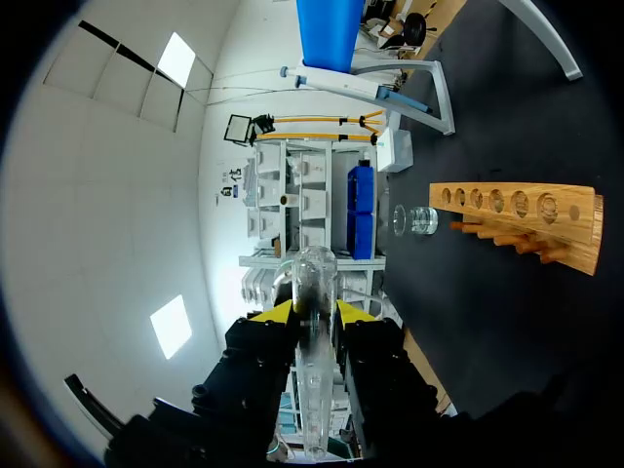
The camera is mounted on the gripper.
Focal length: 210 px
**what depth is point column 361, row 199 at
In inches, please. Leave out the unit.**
69.4

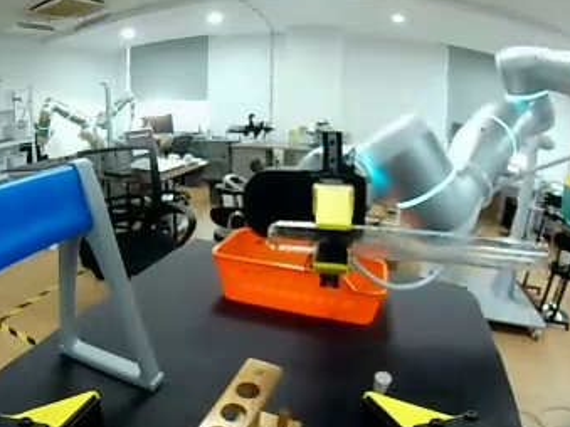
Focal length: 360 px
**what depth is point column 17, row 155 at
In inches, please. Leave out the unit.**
149.3

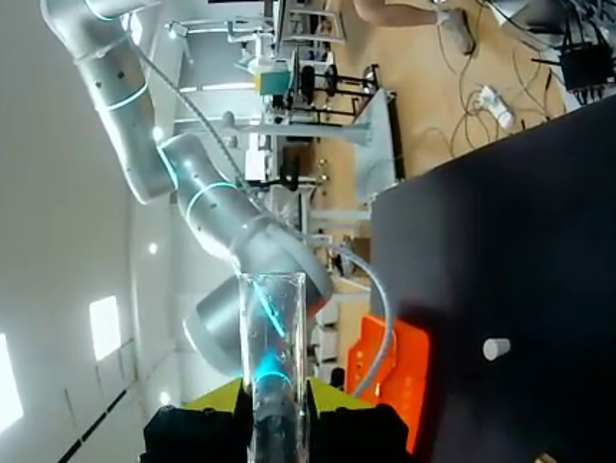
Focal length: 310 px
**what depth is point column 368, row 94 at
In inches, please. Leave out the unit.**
91.8

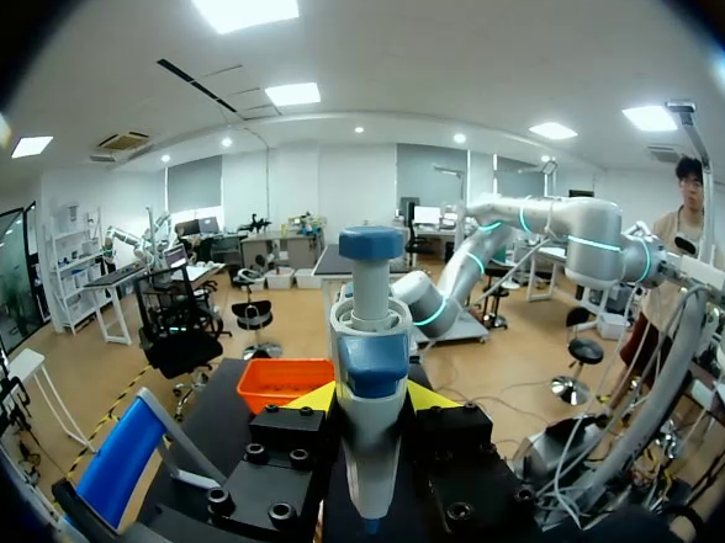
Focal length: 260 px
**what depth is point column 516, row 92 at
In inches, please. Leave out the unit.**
81.2

